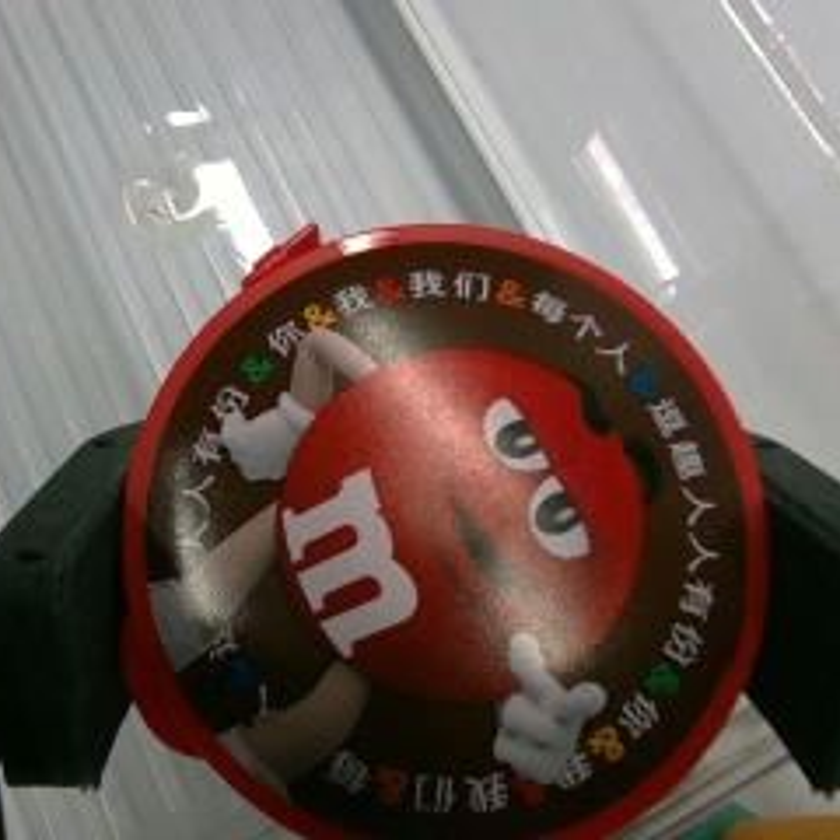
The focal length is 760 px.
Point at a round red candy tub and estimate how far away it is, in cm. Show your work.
Location: (439, 526)
Endpoints: (127, 530), (764, 530)
Size in the image = 764 − 127 = 637 px
Real size ≈ 6.6 cm
Depth = focal length × real size ÷ size in the image = 760 × 6.6 ÷ 637 = 7.9 cm
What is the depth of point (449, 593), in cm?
7.6
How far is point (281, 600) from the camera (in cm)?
7.7
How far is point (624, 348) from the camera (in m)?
0.081
